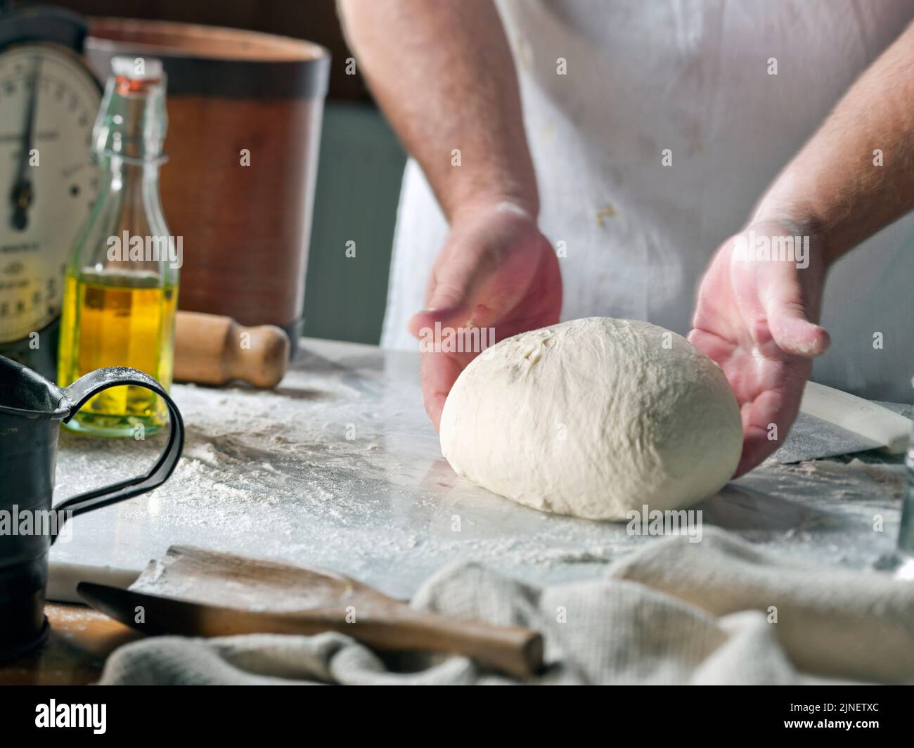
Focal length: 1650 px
[request] Depth of the wooden barrel at 215,172 from the viewer in metres? Use a full sentence.
[reply] The camera is separated from the wooden barrel at 215,172 by 1.42 m.
[request] What's the distance to the glass oil bottle at 124,260 from the camera position in metres? Use a full sentence.
[reply] The depth at the glass oil bottle at 124,260 is 1.28 m.
[request] Any idea how far the glass oil bottle at 124,260 is from the wooden barrel at 215,172 in metres? Reply in plain English.
[reply] Straight-line distance, the glass oil bottle at 124,260 to the wooden barrel at 215,172: 0.17 m.
[request] Could you estimate how far the ball of bread dough at 594,419 is from the camera in metres? Use a full sentence.
[reply] The depth at the ball of bread dough at 594,419 is 1.12 m.
[request] Give the depth of the wooden rolling pin at 228,351 relative to the camera. [metres] Use a full sentence.
[reply] The depth at the wooden rolling pin at 228,351 is 1.37 m.
